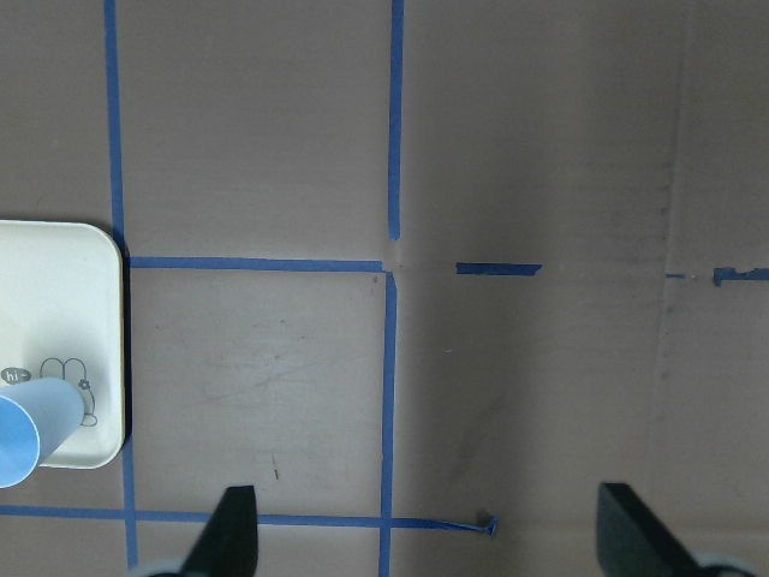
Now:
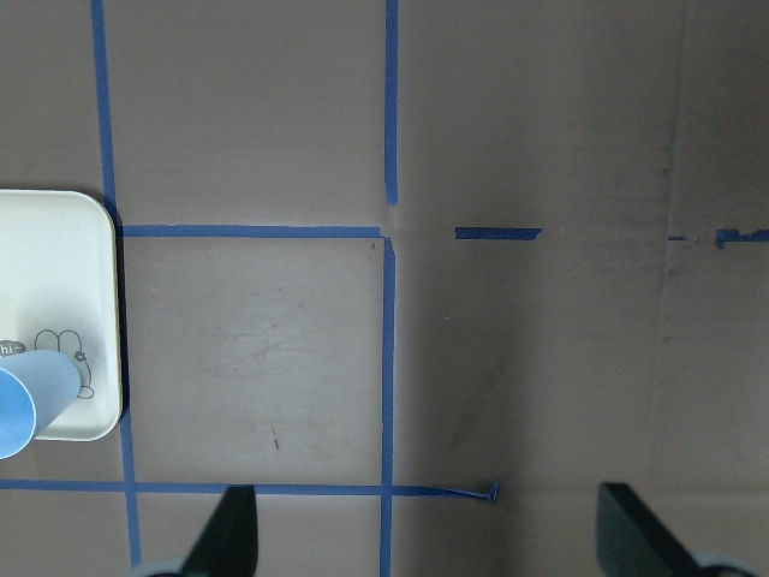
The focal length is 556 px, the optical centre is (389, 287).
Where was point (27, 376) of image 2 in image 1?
[31, 404]
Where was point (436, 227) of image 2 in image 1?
[438, 262]
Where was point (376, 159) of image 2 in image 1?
[379, 195]
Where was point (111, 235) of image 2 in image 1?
[118, 265]
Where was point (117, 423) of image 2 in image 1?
[119, 451]
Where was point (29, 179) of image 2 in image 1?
[40, 210]
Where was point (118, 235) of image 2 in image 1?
[125, 265]
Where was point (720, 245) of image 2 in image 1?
[717, 283]
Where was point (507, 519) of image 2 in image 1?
[506, 553]
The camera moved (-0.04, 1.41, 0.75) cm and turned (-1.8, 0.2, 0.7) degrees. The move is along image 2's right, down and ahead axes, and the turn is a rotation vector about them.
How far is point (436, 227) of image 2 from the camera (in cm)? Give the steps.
Same point in image 1: (438, 262)
Lens distortion: small
Without the rotation = (438, 262) rotated by (1.8, -0.2, -0.7) degrees = (436, 244)
Shift in y = 244 - 227 = 17 px
Pixels from centre = 244 - 287 = -43 px
Depth = (focal length * move down - pixels from centre * move ahead) / shift = (556 * 1.41 - (-43) * 0.75) / 17 = (783.96 - (-32.25)) / 17 = 816.21 / 17 = 48.0 cm
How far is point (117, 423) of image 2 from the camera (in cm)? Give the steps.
Same point in image 1: (119, 451)
Lens distortion: small
Without the rotation = (119, 451) rotated by (1.8, -0.2, -0.7) degrees = (121, 436)
Shift in y = 436 - 423 = 13 px
Pixels from centre = 436 - 287 = 149 px
Depth = (focal length * move down - pixels from centre * move ahead) / shift = (556 * 1.41 - 149 * 0.75) / 13 = (783.96 - 111.75) / 13 = 672.21 / 13 = 51.7 cm
